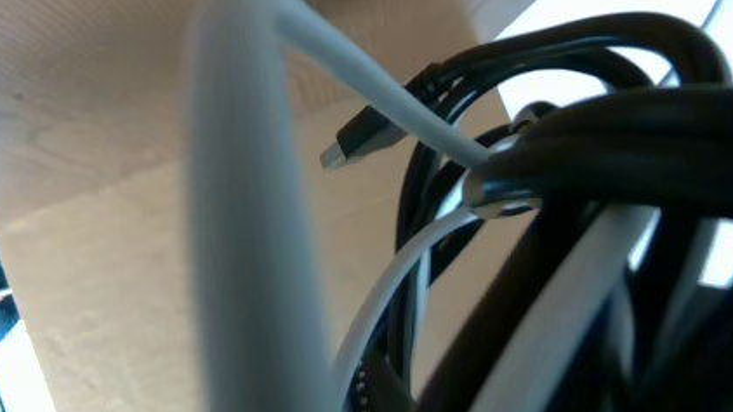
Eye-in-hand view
The actual distance between point x=381, y=185 and point x=165, y=209 is close to 337mm.
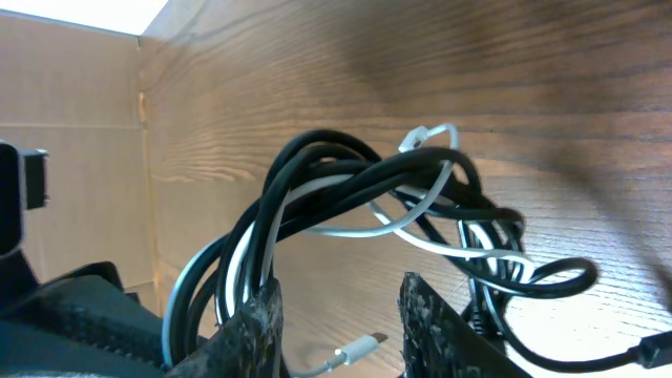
The actual distance between point x=369, y=212 and point x=398, y=65 is close to 129mm.
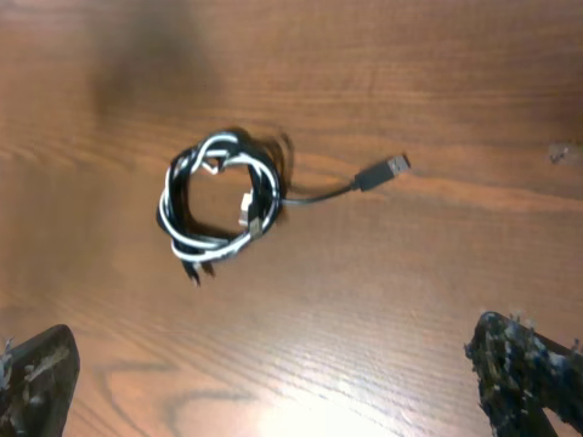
The actual distance between point x=326, y=358 and point x=328, y=272 is close to 67mm.
